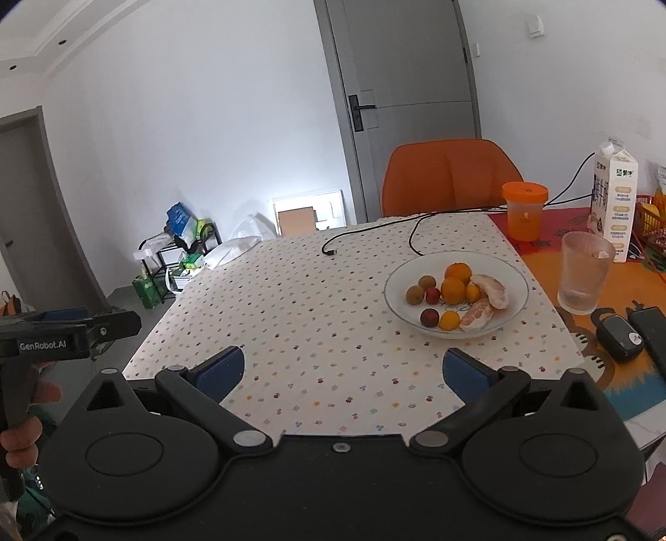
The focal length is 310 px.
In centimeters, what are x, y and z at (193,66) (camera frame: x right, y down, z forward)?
(-98.2, -137.4, 153.9)

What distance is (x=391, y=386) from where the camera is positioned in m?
0.331

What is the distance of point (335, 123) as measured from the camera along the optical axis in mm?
1739

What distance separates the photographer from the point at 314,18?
139.6 cm

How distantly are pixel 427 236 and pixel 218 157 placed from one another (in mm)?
1729

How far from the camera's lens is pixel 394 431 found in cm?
27.8

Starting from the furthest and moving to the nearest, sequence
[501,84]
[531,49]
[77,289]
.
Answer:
1. [77,289]
2. [501,84]
3. [531,49]

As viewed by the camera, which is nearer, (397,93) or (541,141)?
(541,141)

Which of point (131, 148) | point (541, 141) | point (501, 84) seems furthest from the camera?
point (131, 148)

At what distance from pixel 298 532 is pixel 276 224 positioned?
81.87 inches

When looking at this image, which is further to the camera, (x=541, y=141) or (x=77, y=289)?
(x=77, y=289)

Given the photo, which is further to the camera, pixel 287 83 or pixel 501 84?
pixel 287 83

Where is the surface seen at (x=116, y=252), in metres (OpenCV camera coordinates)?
(-2.030, -0.198, 2.248)

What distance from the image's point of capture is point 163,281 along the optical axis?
208.7 cm

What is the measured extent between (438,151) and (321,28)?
125.9 centimetres

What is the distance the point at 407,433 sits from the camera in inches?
10.73

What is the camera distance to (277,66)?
156.1 centimetres

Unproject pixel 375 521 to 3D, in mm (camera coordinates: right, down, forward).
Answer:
(5, 38, 36)

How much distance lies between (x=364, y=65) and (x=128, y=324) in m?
1.880

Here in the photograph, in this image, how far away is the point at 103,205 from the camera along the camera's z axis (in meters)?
2.028

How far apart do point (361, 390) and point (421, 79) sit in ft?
6.046

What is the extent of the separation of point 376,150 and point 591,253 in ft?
5.349

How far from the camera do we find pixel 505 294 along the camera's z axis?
38.0 cm
